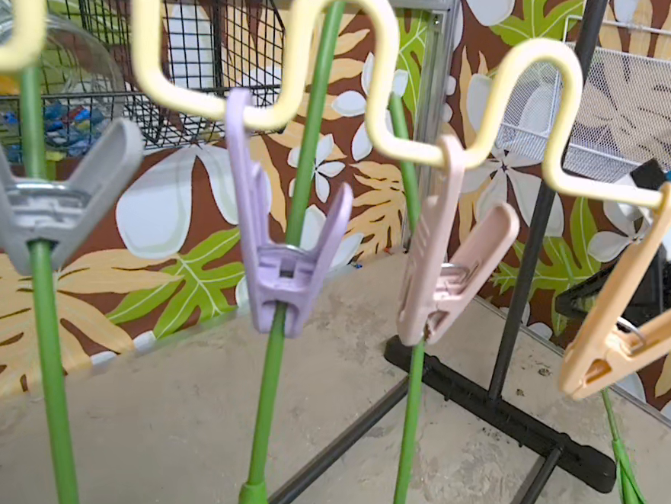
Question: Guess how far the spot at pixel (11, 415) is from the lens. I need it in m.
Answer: 0.601

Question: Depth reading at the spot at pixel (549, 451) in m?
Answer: 0.527

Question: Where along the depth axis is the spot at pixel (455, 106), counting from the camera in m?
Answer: 0.824

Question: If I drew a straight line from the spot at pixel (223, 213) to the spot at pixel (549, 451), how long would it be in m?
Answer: 0.484

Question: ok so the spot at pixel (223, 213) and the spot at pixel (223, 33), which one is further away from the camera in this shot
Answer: spot at pixel (223, 213)

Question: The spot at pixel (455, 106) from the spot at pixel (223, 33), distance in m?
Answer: 0.373

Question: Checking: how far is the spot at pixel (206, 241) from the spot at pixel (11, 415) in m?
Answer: 0.252

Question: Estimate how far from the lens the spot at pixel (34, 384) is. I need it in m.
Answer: 0.660

